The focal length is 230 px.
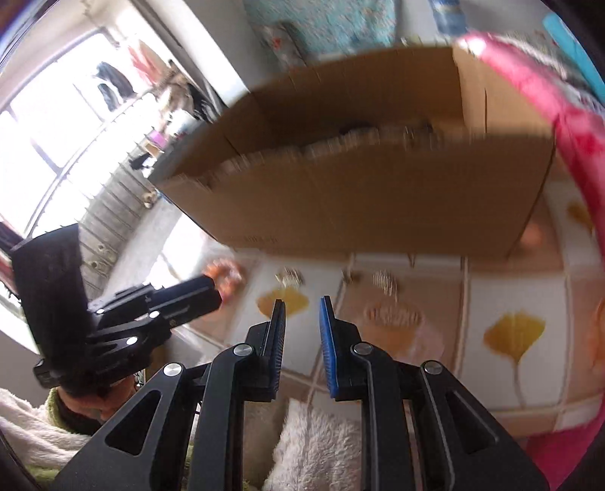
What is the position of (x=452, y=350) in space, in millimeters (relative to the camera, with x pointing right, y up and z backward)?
(100, -66, -118)

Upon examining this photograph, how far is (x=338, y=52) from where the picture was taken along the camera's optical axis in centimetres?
136.1

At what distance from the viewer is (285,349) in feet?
0.564

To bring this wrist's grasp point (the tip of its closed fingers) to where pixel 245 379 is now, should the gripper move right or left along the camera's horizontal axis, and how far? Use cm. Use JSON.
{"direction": "left", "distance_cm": 1.9}

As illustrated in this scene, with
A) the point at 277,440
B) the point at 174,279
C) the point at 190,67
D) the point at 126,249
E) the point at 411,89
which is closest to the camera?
the point at 277,440

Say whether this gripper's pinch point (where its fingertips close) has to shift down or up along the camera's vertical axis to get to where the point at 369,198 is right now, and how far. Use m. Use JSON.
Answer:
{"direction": "up", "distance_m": 0.064}

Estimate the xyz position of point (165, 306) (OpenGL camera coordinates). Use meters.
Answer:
(-0.090, -0.038, -0.135)

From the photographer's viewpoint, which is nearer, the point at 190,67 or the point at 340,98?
the point at 340,98

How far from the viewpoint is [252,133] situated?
0.298 m

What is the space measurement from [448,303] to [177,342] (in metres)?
0.269

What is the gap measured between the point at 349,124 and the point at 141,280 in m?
1.634

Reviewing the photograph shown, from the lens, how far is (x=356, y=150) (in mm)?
94

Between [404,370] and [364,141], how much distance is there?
0.093 m

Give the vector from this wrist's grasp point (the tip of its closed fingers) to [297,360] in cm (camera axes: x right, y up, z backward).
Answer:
(-0.3, -4.7, -3.3)

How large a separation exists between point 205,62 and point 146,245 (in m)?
1.507

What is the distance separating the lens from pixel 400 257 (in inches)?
6.74

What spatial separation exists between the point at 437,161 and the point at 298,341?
0.153 meters

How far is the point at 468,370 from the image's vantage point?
105 millimetres

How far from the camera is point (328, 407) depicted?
0.437 feet

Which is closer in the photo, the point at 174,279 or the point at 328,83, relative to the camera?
the point at 328,83

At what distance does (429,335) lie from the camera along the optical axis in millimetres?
131

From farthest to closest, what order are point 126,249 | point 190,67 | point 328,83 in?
point 126,249 → point 190,67 → point 328,83

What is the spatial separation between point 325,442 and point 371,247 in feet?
0.479

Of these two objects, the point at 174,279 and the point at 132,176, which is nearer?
the point at 174,279

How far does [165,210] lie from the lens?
1.721 metres

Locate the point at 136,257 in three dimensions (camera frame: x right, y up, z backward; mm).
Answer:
(-1347, -62, -1581)

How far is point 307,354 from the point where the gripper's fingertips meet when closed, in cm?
5.4
